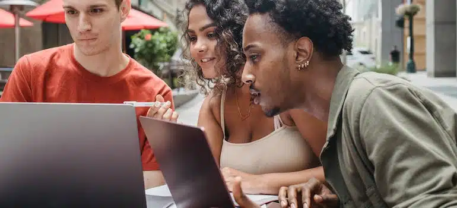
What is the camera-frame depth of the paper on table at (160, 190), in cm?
168.4
